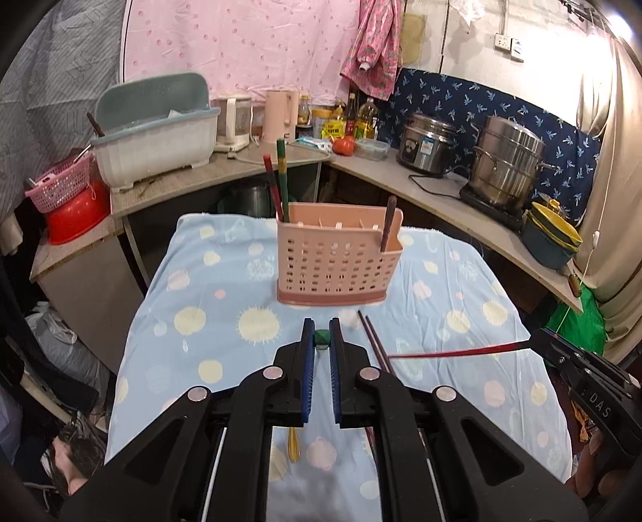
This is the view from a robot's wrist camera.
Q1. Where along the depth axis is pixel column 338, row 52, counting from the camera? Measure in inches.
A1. The estimated depth of pixel column 338, row 52 from the camera is 39.4 inches.

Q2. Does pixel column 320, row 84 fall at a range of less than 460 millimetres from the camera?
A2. no

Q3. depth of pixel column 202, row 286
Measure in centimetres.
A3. The depth of pixel column 202, row 286 is 38.3 centimetres.

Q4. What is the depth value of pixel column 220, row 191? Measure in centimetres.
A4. Along the camera's viewing axis, pixel column 220, row 191 is 96.1 centimetres out.

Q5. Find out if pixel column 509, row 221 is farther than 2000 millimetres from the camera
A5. no

